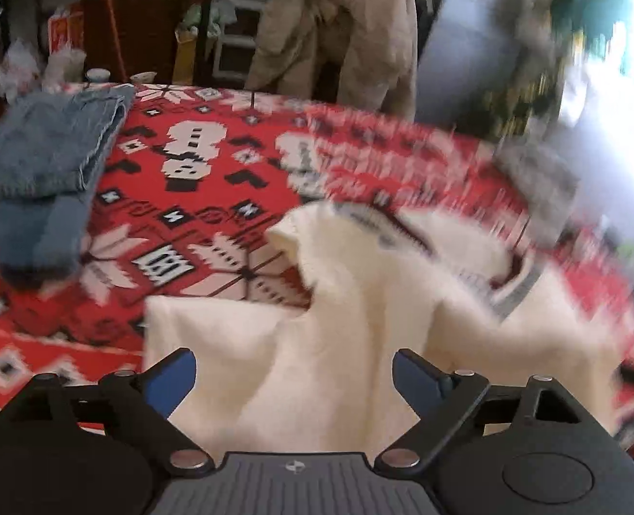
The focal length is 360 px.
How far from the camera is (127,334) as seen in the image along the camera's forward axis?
0.210 meters

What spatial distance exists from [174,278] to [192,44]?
152.7cm

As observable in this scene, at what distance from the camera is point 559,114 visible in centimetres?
121.9

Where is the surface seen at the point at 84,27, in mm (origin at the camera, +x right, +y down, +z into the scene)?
(-1078, -1117, 1180)

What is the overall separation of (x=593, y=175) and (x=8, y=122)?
5.498ft

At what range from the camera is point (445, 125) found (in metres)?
1.672

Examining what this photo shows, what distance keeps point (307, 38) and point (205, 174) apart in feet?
2.960

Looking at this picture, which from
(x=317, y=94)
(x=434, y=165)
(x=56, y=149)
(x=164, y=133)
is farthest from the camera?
(x=317, y=94)

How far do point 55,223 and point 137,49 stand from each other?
1598mm

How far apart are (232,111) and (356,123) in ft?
0.606

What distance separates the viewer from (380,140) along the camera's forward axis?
49.8cm

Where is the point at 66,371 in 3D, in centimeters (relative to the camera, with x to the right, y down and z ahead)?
(-15.7, 7.1, 17.9)

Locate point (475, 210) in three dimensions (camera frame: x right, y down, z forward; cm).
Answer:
(20.8, -6.2, 43.8)

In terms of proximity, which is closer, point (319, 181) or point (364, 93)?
point (319, 181)

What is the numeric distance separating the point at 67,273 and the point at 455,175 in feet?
1.595

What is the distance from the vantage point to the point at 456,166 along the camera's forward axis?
0.514m

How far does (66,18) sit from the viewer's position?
3.785 feet

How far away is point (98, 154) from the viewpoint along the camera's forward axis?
0.933 ft

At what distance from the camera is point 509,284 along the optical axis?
198mm

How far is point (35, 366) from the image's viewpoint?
171mm

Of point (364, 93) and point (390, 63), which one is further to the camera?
point (364, 93)

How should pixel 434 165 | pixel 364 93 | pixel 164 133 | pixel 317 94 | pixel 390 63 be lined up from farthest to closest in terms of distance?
pixel 317 94 > pixel 364 93 > pixel 390 63 > pixel 434 165 > pixel 164 133

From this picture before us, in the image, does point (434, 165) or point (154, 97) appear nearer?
point (154, 97)
